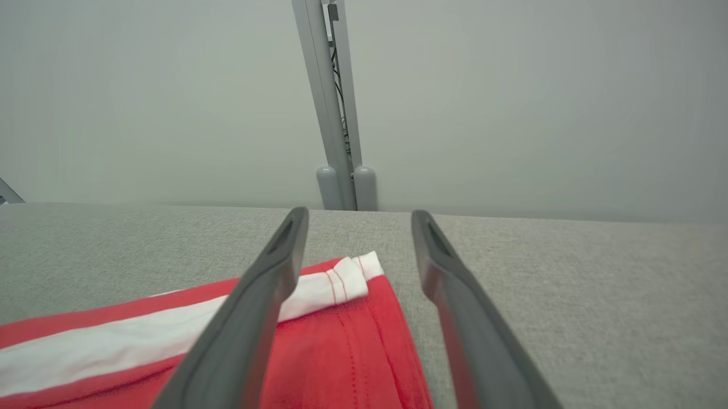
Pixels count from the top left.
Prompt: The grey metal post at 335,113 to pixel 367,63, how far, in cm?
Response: 9 centimetres

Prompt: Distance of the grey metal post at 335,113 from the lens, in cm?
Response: 44 centimetres

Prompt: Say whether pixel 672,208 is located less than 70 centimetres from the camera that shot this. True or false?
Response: True

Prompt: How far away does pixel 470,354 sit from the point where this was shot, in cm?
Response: 7 centimetres

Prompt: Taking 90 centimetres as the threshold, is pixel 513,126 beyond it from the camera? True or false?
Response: False

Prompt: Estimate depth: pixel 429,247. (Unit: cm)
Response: 9 centimetres

